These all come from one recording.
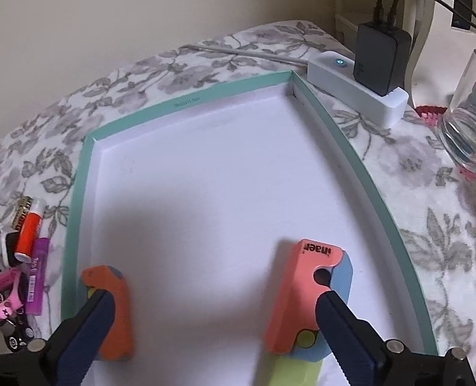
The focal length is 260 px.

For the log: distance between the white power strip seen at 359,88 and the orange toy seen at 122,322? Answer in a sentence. The direct distance between the white power strip seen at 359,88 and the orange toy seen at 122,322 works out to 283 mm.
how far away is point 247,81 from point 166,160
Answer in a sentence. Going straight from point 166,160 to point 247,81 covers 114 mm.
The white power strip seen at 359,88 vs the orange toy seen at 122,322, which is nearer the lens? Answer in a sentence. In the comparison between the white power strip seen at 359,88 and the orange toy seen at 122,322, the closer to the camera is the orange toy.
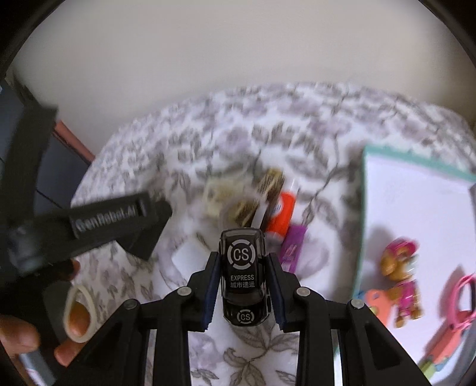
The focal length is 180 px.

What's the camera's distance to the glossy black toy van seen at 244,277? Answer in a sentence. The camera is separated from the glossy black toy van seen at 244,277 by 104 mm.
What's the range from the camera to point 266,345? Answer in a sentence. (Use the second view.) The estimated depth of point 266,345 from the camera is 141 mm.
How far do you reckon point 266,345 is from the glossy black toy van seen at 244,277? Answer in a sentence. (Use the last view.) The direct distance between point 266,345 and the glossy black toy van seen at 244,277 works out to 101 mm.
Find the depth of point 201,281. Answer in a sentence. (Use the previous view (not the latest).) Looking through the camera, point 201,281 is about 165 mm away.
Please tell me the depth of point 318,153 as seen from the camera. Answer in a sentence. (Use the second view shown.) Relative to the camera, point 318,153 sits at a depth of 218 mm.
